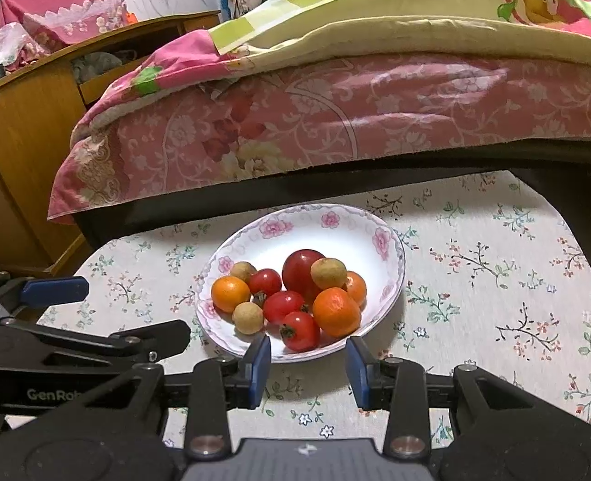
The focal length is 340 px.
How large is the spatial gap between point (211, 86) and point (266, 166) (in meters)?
0.117

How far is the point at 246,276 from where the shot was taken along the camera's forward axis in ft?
1.008

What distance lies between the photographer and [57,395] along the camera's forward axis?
0.087 m

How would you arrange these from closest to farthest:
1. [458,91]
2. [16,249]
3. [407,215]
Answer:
[458,91] → [407,215] → [16,249]

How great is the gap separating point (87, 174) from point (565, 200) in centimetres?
64.8

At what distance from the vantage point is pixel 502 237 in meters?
0.292

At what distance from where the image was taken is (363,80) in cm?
31.6

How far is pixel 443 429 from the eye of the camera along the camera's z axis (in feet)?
0.583

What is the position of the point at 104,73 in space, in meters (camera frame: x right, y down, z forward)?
(-0.609, -0.541, 0.871)

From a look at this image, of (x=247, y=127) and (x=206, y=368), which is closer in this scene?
(x=206, y=368)

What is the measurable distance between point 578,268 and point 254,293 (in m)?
0.301

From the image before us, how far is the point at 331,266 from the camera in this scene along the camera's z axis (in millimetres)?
249

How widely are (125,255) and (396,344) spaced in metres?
0.369

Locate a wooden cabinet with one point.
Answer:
(24, 138)

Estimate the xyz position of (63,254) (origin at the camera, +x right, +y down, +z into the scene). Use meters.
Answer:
(-0.639, 0.026, 0.782)

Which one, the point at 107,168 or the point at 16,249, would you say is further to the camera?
the point at 16,249

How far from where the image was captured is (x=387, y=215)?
36.1cm

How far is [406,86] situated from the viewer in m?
0.305
